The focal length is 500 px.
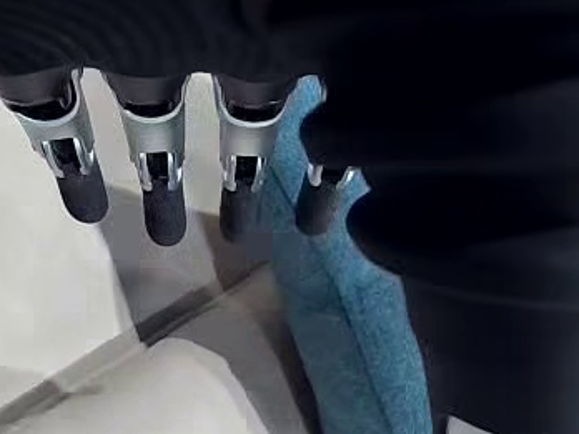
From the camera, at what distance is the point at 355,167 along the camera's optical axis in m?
0.07

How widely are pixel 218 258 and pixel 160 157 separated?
15.8cm

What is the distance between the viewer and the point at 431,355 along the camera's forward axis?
6.9 cm

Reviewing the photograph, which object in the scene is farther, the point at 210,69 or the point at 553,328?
the point at 210,69

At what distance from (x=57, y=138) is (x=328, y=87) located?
9.6 cm

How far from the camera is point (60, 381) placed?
22.2cm

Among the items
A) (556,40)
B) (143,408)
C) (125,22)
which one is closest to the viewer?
(556,40)

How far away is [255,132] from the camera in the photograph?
0.460ft

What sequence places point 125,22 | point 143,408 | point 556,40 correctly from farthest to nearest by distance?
point 143,408, point 125,22, point 556,40

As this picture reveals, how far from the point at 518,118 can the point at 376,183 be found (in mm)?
18

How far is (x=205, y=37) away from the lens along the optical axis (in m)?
0.08

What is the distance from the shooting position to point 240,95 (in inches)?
4.54

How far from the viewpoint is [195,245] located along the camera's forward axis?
0.30 meters

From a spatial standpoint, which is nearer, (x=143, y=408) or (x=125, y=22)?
(x=125, y=22)

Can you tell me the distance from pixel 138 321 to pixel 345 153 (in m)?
0.22

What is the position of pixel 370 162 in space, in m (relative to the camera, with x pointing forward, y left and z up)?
(0.067, -0.010, 0.007)

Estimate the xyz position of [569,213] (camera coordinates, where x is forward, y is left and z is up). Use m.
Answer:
(0.056, -0.030, 0.000)

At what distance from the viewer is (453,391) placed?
0.07 m

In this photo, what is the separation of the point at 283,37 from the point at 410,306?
3.9 cm

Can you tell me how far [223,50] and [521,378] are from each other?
0.199 ft

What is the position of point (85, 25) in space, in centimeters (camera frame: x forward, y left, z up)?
(7.7, 3.0, 2.7)

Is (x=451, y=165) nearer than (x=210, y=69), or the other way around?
(x=451, y=165)

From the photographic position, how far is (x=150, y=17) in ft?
0.24
